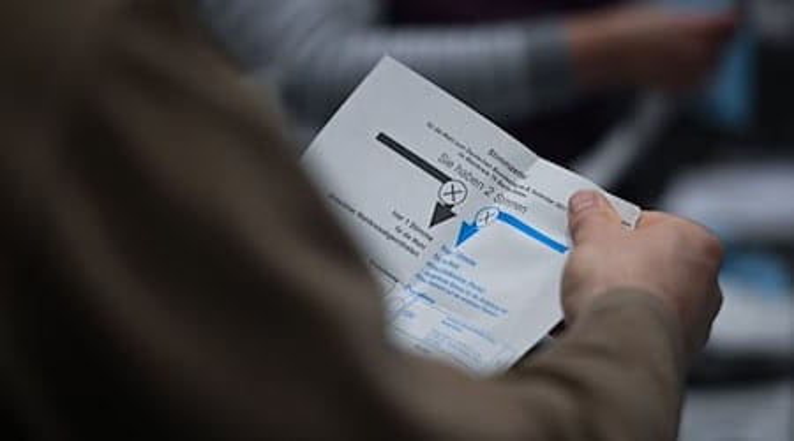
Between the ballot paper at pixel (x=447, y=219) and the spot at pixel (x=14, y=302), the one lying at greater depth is the ballot paper at pixel (x=447, y=219).
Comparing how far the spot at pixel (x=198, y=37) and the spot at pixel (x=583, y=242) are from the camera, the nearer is the spot at pixel (x=198, y=37).
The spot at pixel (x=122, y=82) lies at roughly 1.47 m from the camera.
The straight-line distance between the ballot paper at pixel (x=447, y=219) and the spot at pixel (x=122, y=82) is 0.46 m.
